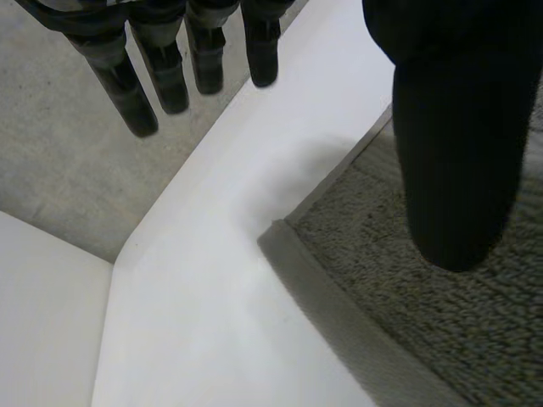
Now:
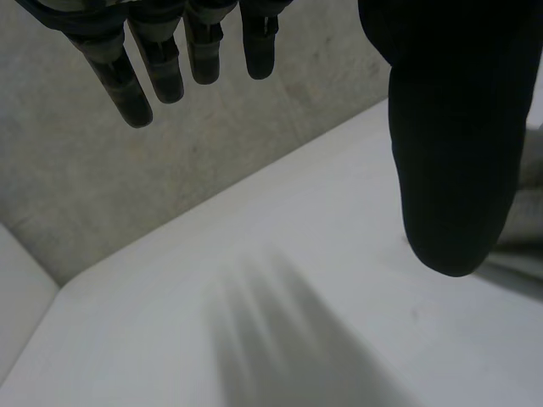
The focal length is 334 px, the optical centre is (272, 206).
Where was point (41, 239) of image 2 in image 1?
[69, 221]
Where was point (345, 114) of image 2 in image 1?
out of view
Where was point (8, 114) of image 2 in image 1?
out of view
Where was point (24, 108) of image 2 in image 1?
out of view
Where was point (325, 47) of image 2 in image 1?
out of view
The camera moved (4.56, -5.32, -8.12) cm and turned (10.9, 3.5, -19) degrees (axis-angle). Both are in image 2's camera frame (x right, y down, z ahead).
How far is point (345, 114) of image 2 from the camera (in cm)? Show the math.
In image 1: out of view, so can't triangulate
Depth by eye ≈ 72.7 cm
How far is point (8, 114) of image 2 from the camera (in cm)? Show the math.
In image 1: out of view, so can't triangulate
Depth by eye ≈ 55.2 cm
